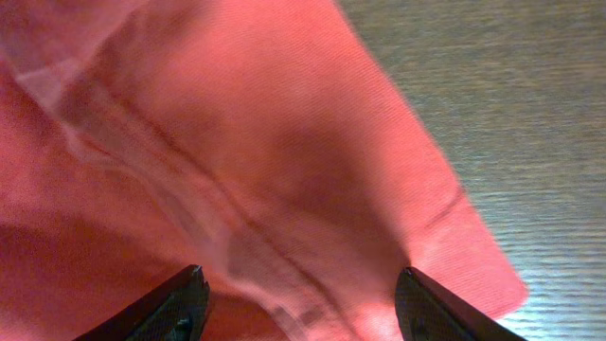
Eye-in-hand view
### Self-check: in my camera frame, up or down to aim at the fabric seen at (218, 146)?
up

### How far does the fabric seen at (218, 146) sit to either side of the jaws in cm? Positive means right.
-2.9

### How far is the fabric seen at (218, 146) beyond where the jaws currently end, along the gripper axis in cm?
3.1

